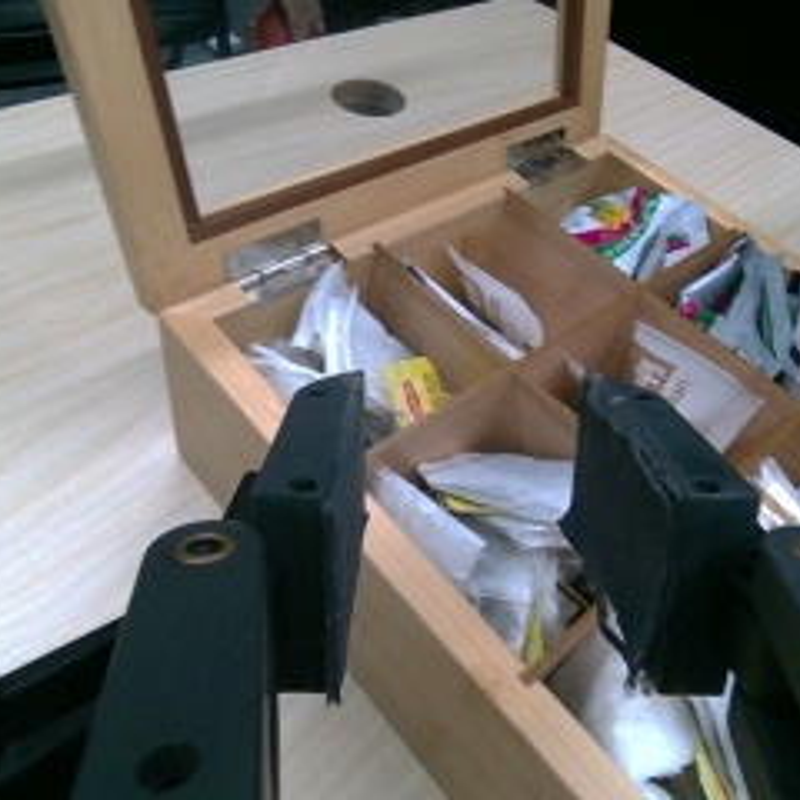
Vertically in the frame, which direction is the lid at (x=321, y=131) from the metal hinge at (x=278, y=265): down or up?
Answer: Up.
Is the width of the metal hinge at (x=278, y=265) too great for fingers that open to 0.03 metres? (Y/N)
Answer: N.
